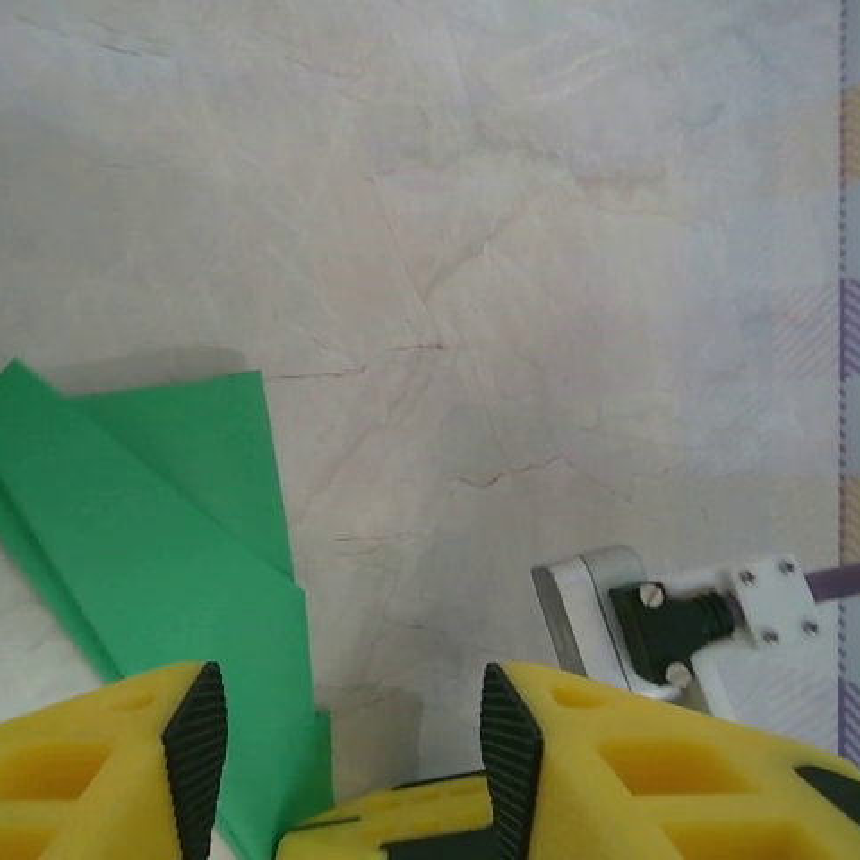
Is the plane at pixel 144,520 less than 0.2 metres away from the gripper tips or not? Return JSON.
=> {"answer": true}
